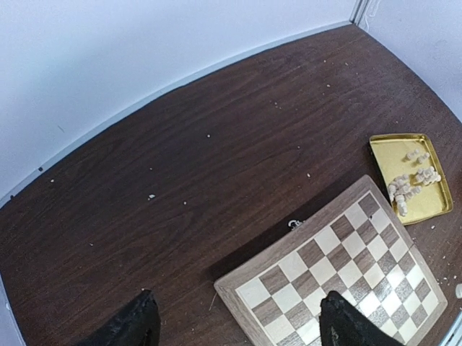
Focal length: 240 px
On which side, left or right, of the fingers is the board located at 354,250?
Right.
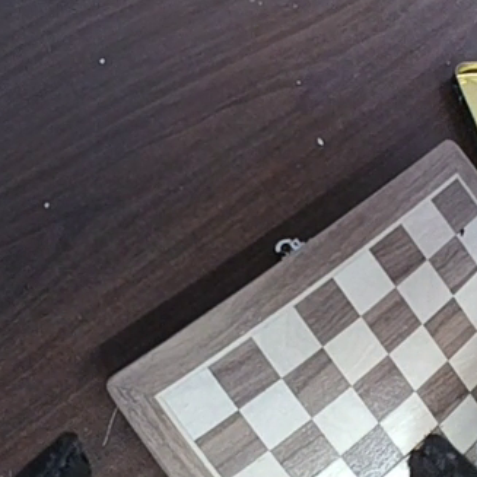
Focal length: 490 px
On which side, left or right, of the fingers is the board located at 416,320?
Right.
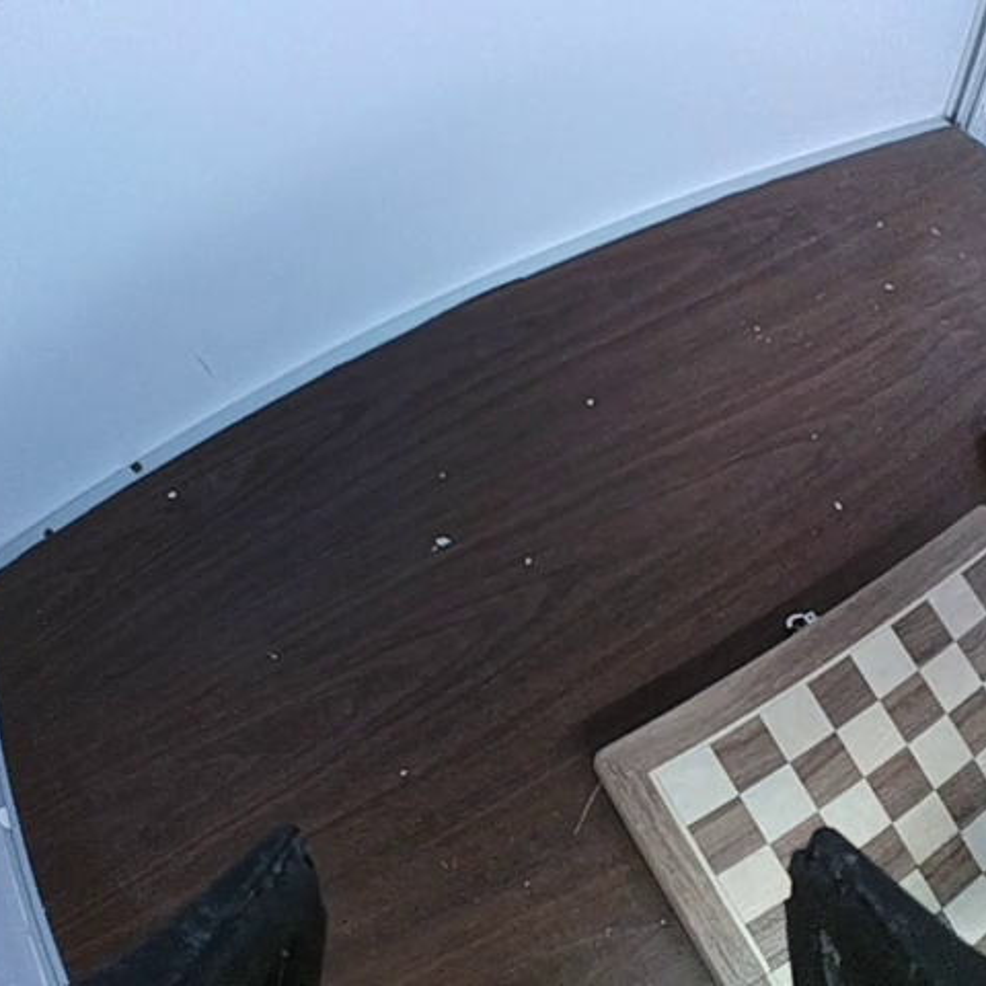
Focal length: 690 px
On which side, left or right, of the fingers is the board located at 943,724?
Right.
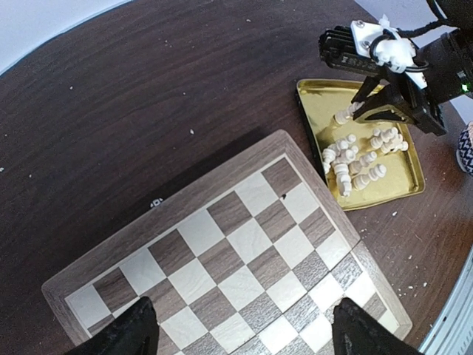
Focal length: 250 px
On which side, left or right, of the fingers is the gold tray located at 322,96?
Right.
